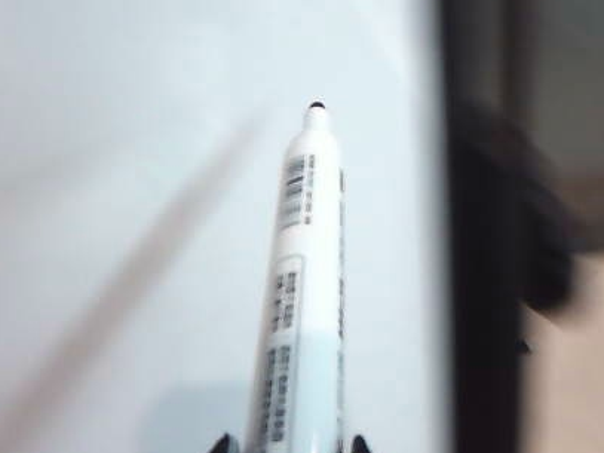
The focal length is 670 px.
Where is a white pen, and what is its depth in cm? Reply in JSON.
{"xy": [294, 438], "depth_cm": 9.5}
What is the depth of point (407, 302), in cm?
26.6
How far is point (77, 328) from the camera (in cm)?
25.4
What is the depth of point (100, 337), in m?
0.26
